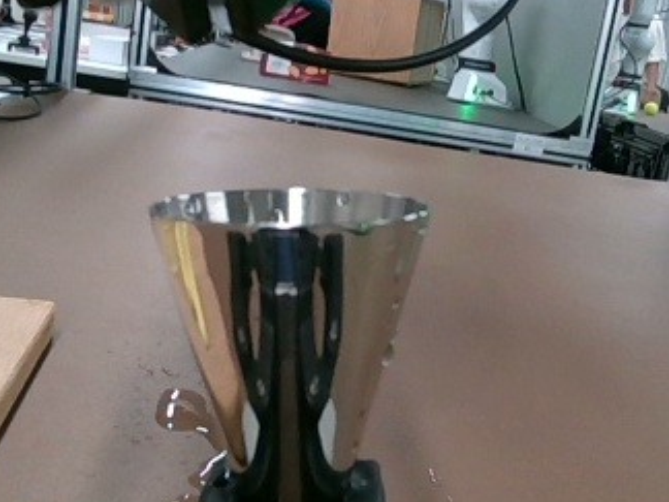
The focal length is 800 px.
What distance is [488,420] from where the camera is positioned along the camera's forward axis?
419mm

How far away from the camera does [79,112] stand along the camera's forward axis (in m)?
1.193

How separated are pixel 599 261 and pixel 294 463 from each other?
2.384 ft

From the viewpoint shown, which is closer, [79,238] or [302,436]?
[302,436]

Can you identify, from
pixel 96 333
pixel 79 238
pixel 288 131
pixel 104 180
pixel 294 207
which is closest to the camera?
pixel 294 207

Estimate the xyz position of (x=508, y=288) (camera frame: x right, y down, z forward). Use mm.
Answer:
(143, 30, 658)

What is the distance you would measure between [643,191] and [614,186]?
0.049 metres

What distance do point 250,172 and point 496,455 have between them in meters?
0.623

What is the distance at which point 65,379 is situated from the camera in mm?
388

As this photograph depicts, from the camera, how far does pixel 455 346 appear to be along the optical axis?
513 mm

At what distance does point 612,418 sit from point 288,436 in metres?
0.361

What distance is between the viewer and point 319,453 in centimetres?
12.8

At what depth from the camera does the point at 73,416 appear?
1.170 ft

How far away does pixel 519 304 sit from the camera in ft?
2.028

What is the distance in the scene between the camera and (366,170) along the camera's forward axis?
1.101m

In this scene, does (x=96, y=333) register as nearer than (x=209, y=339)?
No

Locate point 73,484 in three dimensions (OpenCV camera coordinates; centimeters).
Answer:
(-10.0, 8.9, 31.1)

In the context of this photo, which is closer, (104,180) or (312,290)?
(312,290)

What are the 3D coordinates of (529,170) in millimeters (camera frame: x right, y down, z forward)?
(336, -139, 1369)

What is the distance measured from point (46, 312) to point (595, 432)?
0.958 ft

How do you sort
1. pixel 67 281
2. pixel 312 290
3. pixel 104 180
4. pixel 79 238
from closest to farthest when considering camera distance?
1. pixel 312 290
2. pixel 67 281
3. pixel 79 238
4. pixel 104 180

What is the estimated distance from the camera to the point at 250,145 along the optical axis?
1.142 m

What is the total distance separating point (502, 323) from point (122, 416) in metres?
0.297
